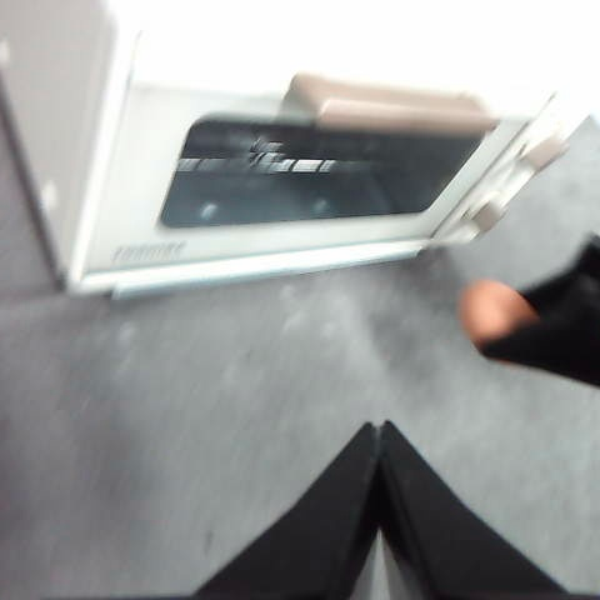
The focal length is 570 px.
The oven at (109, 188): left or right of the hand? left
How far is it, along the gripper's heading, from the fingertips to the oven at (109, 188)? 17.3 cm
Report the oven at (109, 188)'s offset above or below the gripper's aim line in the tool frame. up 2.5 cm
